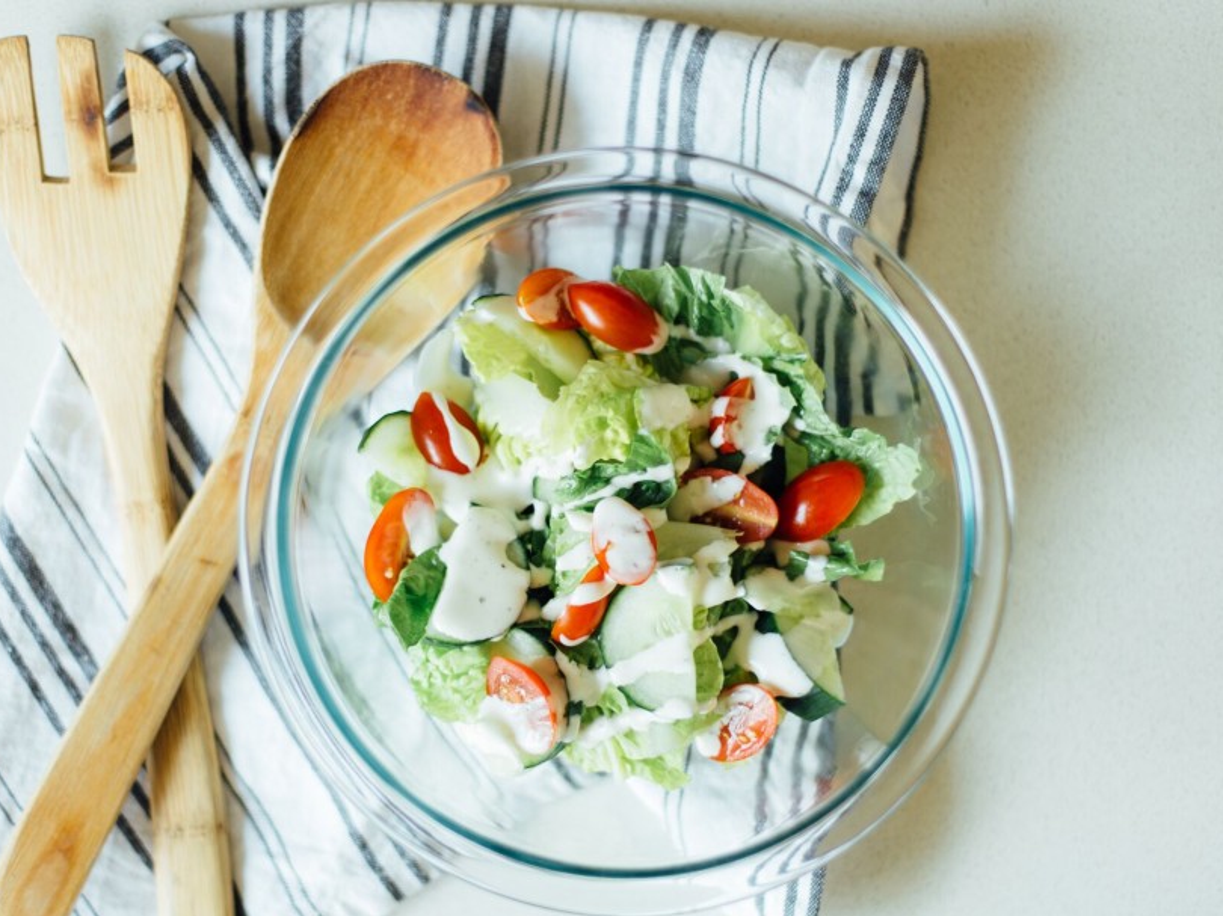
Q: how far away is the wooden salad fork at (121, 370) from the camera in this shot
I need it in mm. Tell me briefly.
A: 569 mm or so.
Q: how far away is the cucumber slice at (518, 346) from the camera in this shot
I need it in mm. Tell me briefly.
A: 517 mm or so.
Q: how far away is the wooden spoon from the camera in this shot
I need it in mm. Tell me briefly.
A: 561 mm or so.
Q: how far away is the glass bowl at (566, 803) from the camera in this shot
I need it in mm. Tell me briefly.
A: 582 mm or so.
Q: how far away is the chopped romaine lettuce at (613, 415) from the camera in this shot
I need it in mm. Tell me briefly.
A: 491 mm or so.
